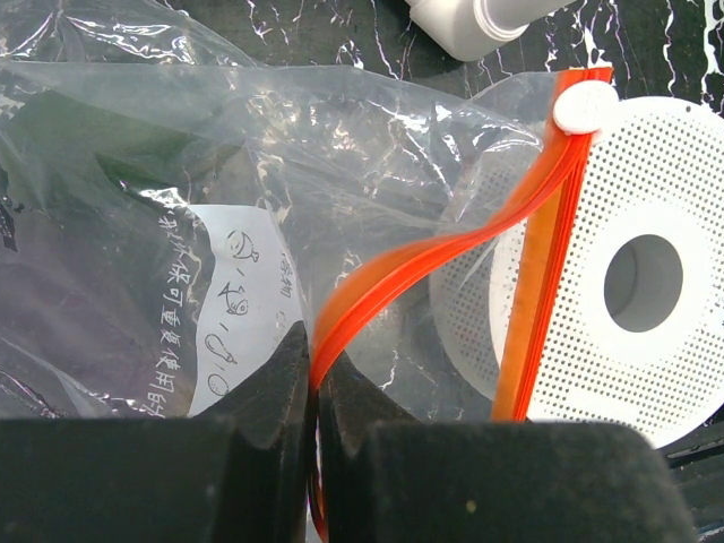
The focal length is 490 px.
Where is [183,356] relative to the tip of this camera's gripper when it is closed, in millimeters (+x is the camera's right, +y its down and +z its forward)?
(-86, 29, 122)

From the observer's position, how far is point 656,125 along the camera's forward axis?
26.8 cm

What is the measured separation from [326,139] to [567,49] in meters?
0.171

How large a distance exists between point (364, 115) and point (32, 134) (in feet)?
0.582

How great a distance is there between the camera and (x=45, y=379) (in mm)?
249

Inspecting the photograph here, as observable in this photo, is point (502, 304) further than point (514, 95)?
No

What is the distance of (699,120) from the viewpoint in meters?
0.277

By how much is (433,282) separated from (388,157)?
3.16 inches

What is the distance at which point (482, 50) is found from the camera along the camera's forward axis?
0.886 ft

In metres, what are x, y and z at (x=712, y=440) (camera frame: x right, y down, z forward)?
(0.281, 0.137, 0.414)

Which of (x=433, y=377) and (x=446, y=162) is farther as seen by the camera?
(x=433, y=377)

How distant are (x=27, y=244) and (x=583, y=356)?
30.2 cm

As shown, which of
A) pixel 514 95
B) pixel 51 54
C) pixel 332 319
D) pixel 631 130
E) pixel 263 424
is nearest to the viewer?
pixel 263 424

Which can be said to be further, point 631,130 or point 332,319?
point 631,130

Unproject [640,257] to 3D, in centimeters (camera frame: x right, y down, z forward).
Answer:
(16.5, -0.8, 30.4)

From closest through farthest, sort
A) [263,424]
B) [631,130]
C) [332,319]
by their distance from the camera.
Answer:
[263,424] → [332,319] → [631,130]

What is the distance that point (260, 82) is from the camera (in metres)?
0.267

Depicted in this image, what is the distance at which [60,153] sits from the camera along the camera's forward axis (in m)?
0.239

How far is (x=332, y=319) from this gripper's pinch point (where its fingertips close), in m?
0.035

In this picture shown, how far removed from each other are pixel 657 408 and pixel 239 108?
0.295 m

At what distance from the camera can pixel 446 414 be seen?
32.6cm

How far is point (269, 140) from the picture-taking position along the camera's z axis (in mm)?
274

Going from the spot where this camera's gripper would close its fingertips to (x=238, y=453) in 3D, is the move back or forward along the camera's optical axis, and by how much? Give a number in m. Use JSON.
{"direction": "back", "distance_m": 0.111}

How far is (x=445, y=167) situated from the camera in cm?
29.1

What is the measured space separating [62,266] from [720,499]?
1.725 ft

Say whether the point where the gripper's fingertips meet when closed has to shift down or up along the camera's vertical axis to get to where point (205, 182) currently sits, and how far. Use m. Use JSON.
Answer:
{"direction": "up", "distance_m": 0.068}

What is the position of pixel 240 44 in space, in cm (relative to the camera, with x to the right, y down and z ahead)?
(-6.5, -12.1, 25.6)
